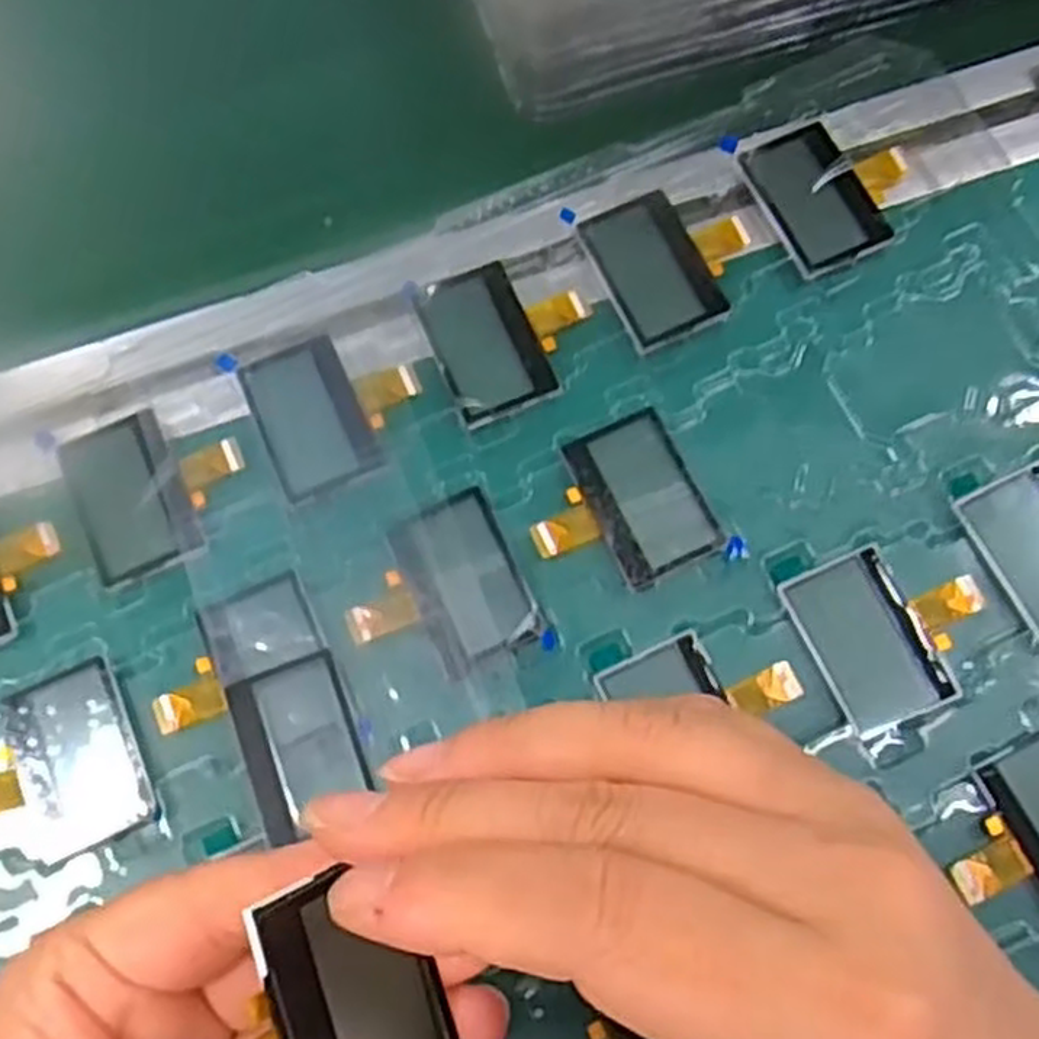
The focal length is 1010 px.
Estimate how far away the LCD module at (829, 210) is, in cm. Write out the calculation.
Opposite edges: (772, 135), (849, 263)
True size: about 4.6 cm
Size in pixels = sqrt((849 - 772)^2 + (263 - 135)^2) = 149 px
Depth = focal length * true size / size in pixels = 1010 * 4.6 / 149 = 31.2 cm
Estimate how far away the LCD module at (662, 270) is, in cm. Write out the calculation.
Opposite edges: (620, 204), (688, 333)
True size: about 4.4 cm
Size in pixels = sqrt((688 - 620)^2 + (333 - 204)^2) = 146 px
Depth = focal length * true size / size in pixels = 1010 * 4.4 / 146 = 30.4 cm
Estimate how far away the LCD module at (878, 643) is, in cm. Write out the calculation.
Opposite edges: (821, 565), (911, 720)
True size: about 4.8 cm
Size in pixels = sqrt((911 - 821)^2 + (720 - 565)^2) = 179 px
Depth = focal length * true size / size in pixels = 1010 * 4.8 / 179 = 27.1 cm
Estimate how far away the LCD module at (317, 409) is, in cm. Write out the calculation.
Opposite edges: (288, 348), (343, 482)
True size: about 4.2 cm
Size in pixels = sqrt((343 - 288)^2 + (482 - 348)^2) = 145 px
Depth = focal length * true size / size in pixels = 1010 * 4.2 / 145 = 29.3 cm
